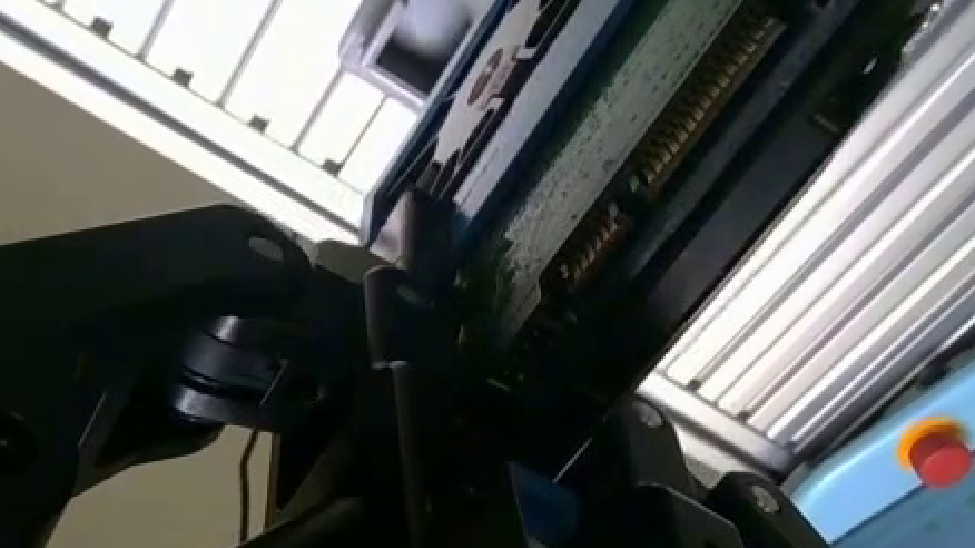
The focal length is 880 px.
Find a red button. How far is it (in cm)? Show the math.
Location: (938, 453)
Opposite edges: (928, 433), (954, 485)
Size in pixels = √((954 - 928)² + (485 - 433)²) = 58 px
Physical size ≈ 3.1 cm
Distance from the camera = focal length × physical size / size in pixels = 880 × 3.1 / 58 = 47.0 cm
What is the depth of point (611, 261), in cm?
10.7
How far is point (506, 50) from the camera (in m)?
0.166
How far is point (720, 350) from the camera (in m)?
0.493
